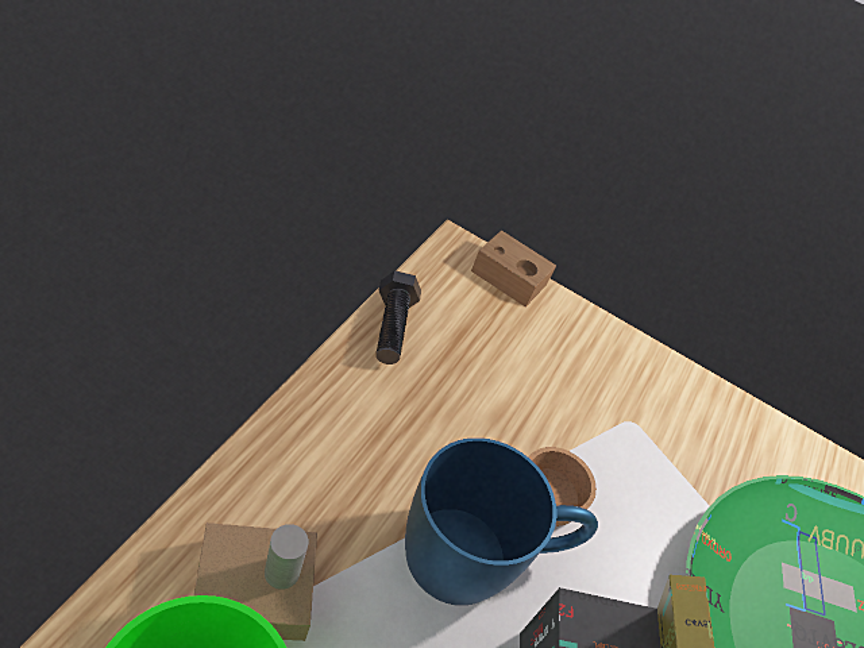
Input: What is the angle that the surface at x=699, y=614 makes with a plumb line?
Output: Around 73 degrees.
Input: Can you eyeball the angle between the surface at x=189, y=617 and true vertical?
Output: Around 1 degree.
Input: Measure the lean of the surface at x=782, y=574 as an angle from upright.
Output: Around 90 degrees.
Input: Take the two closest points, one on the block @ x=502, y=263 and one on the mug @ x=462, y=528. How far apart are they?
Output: Around 21.6 centimeters.
